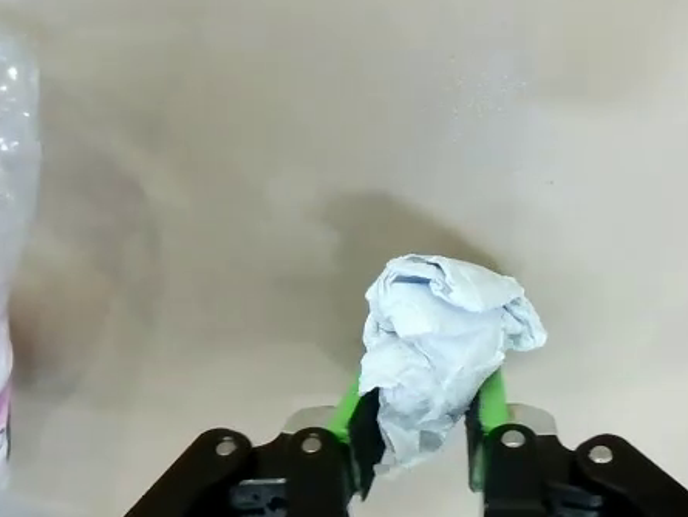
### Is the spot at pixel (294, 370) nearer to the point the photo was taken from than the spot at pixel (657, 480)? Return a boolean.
false

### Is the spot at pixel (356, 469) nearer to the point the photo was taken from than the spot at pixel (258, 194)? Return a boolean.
true

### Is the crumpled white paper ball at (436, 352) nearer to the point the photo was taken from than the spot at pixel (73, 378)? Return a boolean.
true

